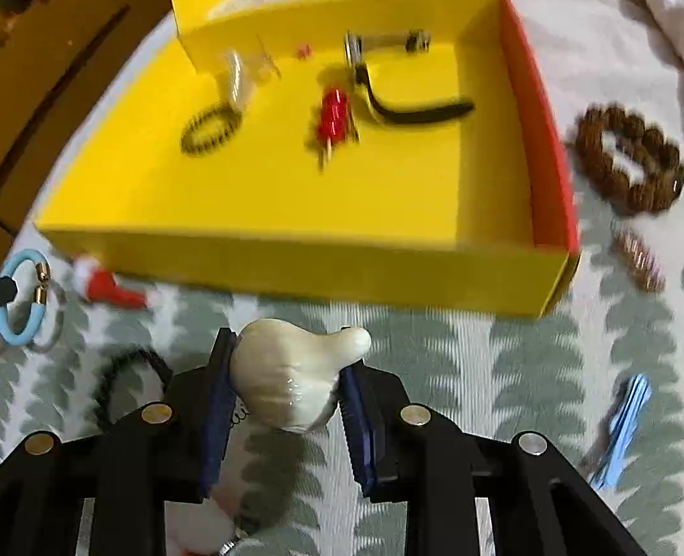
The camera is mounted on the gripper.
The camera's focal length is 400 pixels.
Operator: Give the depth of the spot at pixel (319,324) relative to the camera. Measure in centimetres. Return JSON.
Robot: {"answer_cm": 21.0}
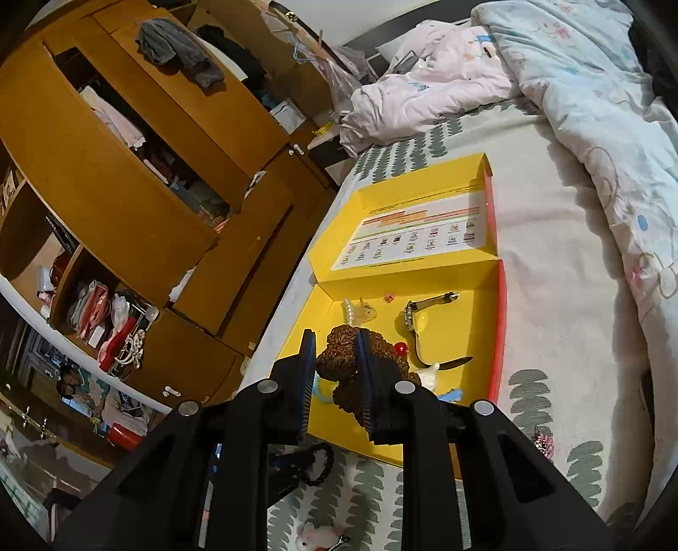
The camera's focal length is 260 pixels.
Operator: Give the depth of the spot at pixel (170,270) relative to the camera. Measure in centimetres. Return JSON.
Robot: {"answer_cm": 91.6}
